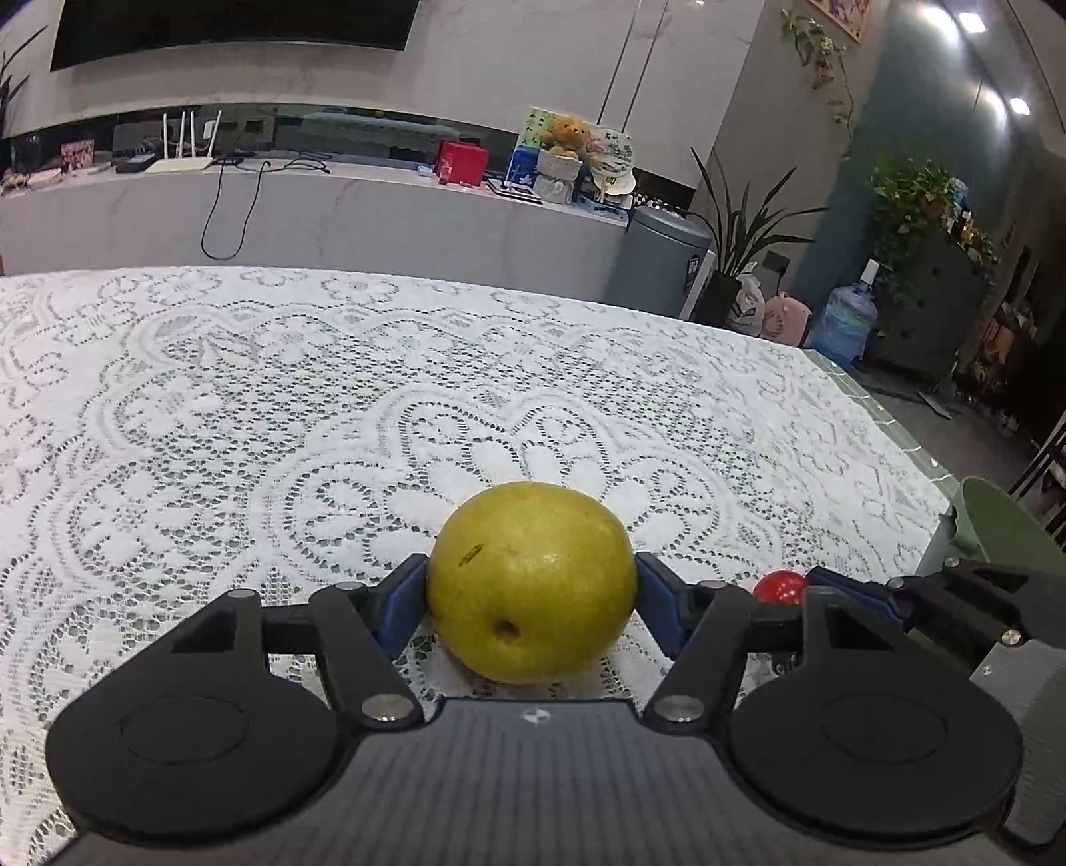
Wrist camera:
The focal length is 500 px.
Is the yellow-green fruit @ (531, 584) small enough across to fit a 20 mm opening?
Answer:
no
